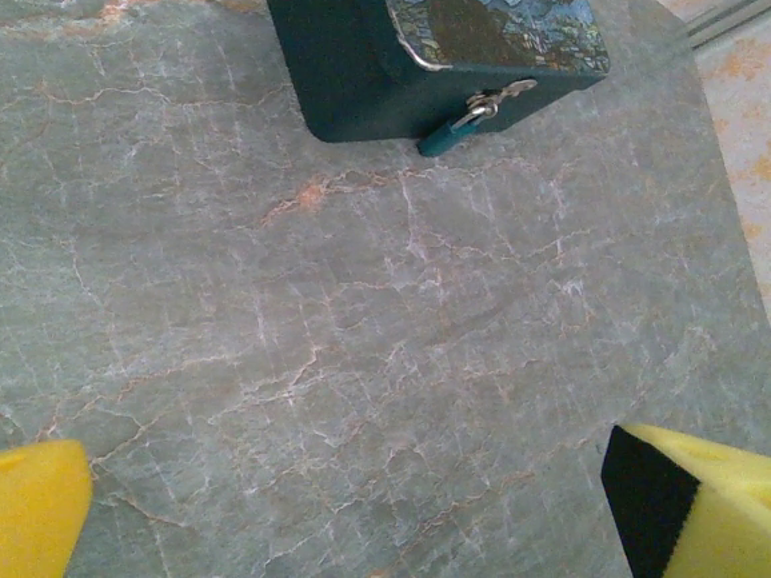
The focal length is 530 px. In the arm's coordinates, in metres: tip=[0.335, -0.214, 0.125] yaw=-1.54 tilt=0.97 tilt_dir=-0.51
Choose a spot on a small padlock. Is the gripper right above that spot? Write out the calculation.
Small padlock: pixel (458, 135)
Where the gripper would land: (152, 448)
Offset right in the picture ≈ 0.138 m
Offset up in the picture ≈ 0.159 m
Picture right, in the arm's axes = (cos(yaw), sin(yaw)) = (cos(-1.54), sin(-1.54)) = (0.031, -1.000)
Picture up, in the arm's axes = (-sin(yaw), cos(yaw)) = (1.000, 0.031)
Move = offset right × picture right + offset up × picture up = 0.138 × (0.031, -1.000) + 0.159 × (1.000, 0.031) = (0.163, -0.133) m
Target = tip + move = (0.335, -0.214) + (0.163, -0.133) = (0.498, -0.347) m
Length of the move = √(0.163² + (-0.133)²) = 0.210 m
Lined up (within 0.02 m)? 0.210 ≥ 0.02, so no
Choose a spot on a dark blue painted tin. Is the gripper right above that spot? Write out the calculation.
Dark blue painted tin: pixel (451, 19)
Where the gripper would land: (152, 448)
Offset right in the picture ≈ 0.082 m
Offset up in the picture ≈ 0.169 m
Picture right, in the arm's axes = (cos(yaw), sin(yaw)) = (cos(-1.54), sin(-1.54)) = (0.031, -1.000)
Picture up, in the arm's axes = (-sin(yaw), cos(yaw)) = (1.000, 0.031)
Move = offset right × picture right + offset up × picture up = 0.082 × (0.031, -1.000) + 0.169 × (1.000, 0.031) = (0.172, -0.077) m
Target = tip + move = (0.335, -0.214) + (0.172, -0.077) = (0.507, -0.291) m
Length of the move = √(0.172² + (-0.077)²) = 0.188 m
Lined up (within 0.02 m)? 0.188 ≥ 0.02, so no
